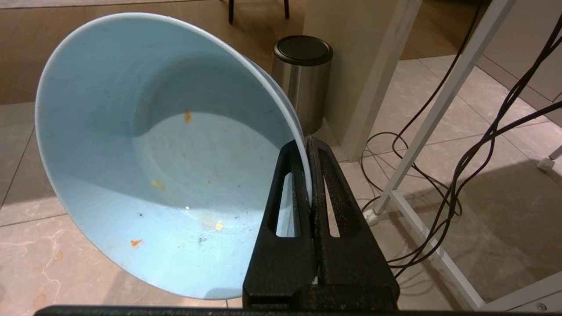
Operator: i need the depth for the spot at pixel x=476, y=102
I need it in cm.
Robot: 133.4 cm.
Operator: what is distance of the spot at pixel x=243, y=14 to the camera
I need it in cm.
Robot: 194.2 cm.
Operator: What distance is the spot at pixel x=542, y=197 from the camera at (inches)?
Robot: 39.4 in.
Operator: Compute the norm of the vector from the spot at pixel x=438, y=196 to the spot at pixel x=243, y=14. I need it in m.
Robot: 1.694 m.
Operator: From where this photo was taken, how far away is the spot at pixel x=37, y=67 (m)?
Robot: 1.366 m.
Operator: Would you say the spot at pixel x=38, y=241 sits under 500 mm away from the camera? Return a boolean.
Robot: False
